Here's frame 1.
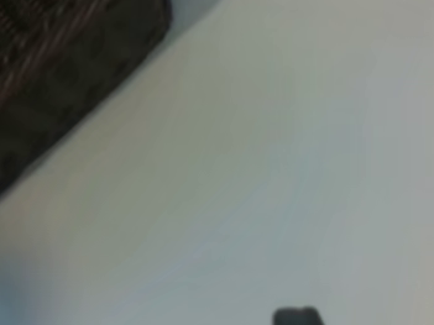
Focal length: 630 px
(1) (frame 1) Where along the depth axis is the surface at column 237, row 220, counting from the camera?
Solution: About 359 millimeters.
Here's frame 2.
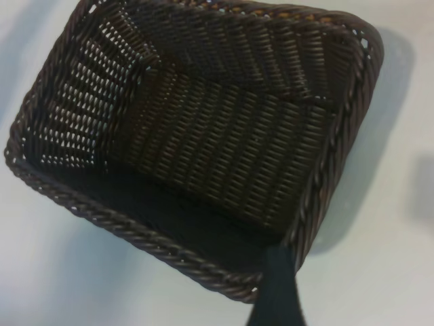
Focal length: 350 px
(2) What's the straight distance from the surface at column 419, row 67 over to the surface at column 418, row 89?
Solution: About 20 millimeters.
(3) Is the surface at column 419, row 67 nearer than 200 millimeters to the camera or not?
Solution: No.
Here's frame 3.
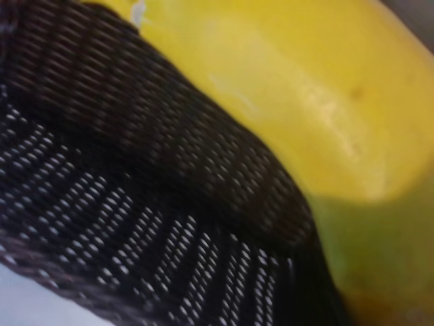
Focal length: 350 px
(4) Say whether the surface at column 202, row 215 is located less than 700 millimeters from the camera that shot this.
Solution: Yes.
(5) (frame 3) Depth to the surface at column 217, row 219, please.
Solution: About 286 millimeters.
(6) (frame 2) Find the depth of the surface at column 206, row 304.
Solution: About 294 millimeters.
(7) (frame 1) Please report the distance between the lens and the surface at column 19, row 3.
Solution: About 456 millimeters.
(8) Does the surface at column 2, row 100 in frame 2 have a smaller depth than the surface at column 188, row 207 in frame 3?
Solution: No.
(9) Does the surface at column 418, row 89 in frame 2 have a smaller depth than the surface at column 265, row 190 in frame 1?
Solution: Yes.
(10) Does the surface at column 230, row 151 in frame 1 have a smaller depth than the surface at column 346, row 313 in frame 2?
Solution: No.
